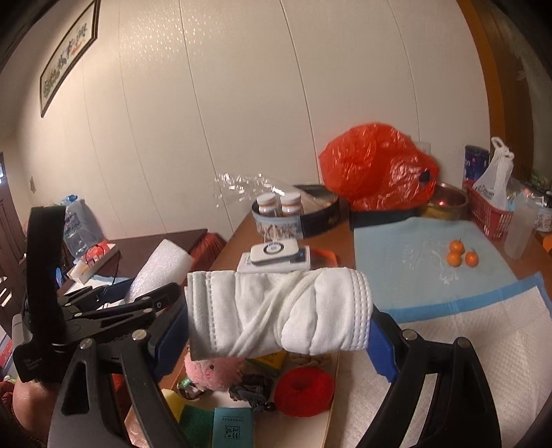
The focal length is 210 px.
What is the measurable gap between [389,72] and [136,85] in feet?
3.373

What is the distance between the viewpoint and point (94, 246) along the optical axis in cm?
90.4

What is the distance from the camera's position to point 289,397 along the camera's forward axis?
0.182 m

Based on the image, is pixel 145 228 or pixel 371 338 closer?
pixel 371 338

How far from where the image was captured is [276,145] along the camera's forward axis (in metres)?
0.705

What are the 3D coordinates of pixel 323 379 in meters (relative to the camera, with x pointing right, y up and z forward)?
(0.055, -0.165, 0.193)

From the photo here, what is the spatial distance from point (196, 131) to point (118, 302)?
0.730 metres

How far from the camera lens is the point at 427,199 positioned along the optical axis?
417mm

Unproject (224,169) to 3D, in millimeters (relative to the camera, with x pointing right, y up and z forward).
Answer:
(-196, 248, 789)

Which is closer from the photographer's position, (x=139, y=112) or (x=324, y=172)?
(x=324, y=172)

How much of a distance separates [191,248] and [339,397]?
2.403 ft

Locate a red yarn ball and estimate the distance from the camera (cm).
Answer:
(303, 390), 18.5 cm

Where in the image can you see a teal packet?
(230,427)

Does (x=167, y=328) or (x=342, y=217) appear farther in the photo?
(x=342, y=217)

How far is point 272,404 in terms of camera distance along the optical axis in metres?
0.199

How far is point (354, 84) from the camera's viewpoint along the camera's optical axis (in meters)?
0.535

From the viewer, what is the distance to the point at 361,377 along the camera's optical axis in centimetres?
21.7

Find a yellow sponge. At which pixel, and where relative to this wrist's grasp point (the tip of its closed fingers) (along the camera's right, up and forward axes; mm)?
(172,401), offset (-126, -171, 47)

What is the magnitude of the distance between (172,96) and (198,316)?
89.9 cm

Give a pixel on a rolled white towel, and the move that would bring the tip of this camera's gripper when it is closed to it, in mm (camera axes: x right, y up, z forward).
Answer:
[279, 315], offset (1, -2, -36)

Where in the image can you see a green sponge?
(196, 424)

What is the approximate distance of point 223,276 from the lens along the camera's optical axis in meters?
0.102
